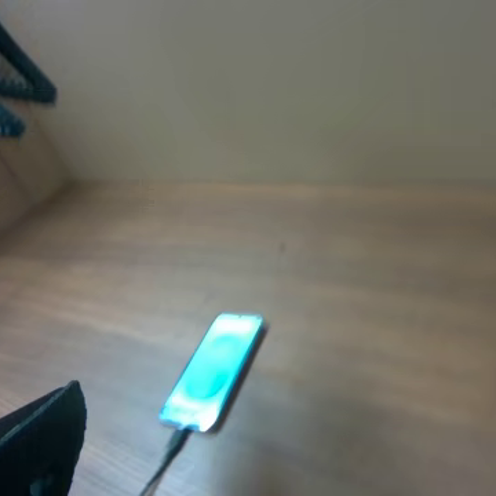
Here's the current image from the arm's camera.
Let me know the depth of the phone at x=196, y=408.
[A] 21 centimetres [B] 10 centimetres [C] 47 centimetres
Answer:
C
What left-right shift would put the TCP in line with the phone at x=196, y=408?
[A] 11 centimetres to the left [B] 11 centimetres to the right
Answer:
A
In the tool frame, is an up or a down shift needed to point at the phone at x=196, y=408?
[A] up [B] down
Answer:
B
